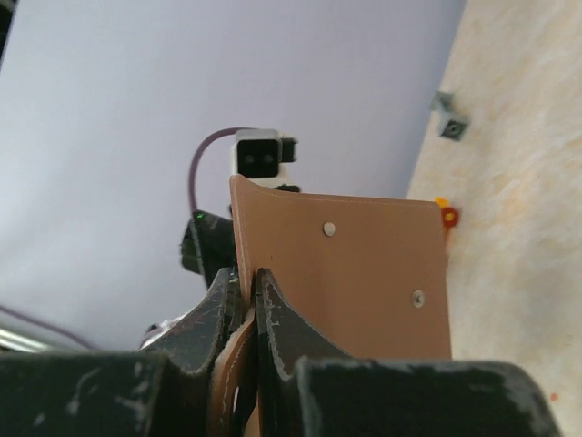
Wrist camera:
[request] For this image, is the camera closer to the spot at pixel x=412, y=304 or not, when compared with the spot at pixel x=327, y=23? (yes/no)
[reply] yes
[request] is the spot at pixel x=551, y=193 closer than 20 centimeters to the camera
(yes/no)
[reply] no
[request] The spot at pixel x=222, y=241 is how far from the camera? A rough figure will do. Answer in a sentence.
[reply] Along the camera's viewing axis, the spot at pixel x=222, y=241 is 42 centimeters out.
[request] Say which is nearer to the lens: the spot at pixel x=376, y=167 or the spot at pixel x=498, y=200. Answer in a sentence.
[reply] When the spot at pixel x=376, y=167 and the spot at pixel x=498, y=200 are compared by distance to the camera, the closer is the spot at pixel x=498, y=200.
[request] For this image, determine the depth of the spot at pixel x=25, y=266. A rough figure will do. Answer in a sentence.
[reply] From the viewpoint of this photo, the spot at pixel x=25, y=266 is 82 centimeters away.
